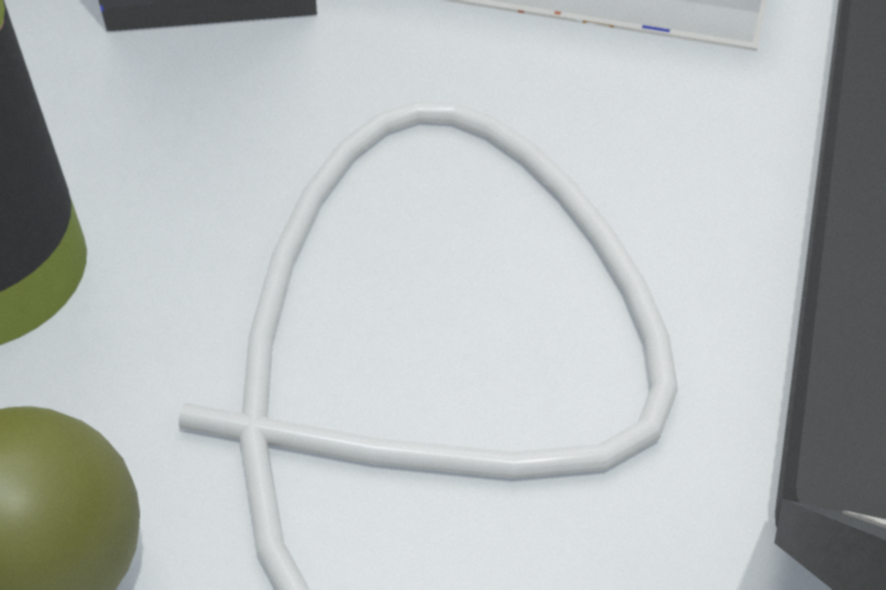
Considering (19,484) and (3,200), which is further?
(3,200)

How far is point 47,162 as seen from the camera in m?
0.26

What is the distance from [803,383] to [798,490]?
0.03 m

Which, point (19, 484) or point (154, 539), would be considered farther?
point (154, 539)

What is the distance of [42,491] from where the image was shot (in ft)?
0.66

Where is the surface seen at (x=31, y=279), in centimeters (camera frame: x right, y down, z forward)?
(-8.5, -0.3, 26.3)

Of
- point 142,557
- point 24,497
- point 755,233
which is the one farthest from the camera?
point 755,233

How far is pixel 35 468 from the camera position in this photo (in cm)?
20.3

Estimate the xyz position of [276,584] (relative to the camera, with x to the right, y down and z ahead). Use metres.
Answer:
(-0.030, 0.052, 0.227)

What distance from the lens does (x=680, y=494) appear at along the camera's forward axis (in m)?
0.24

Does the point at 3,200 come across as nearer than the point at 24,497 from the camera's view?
No

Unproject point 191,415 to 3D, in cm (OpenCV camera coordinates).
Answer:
(-4.9, 2.4, 25.0)

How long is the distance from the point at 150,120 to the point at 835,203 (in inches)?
6.41

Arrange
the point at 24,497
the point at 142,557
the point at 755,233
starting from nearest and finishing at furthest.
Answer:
the point at 24,497 → the point at 142,557 → the point at 755,233

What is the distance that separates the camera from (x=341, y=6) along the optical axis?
341 mm

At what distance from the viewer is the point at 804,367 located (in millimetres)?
247

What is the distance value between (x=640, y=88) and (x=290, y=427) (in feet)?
0.43

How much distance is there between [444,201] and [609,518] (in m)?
0.09

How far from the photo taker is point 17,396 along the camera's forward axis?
0.852 ft

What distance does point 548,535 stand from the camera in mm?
237

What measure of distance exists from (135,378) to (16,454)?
0.194 ft

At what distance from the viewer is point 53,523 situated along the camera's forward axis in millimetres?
201

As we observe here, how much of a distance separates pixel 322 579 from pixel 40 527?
54 millimetres
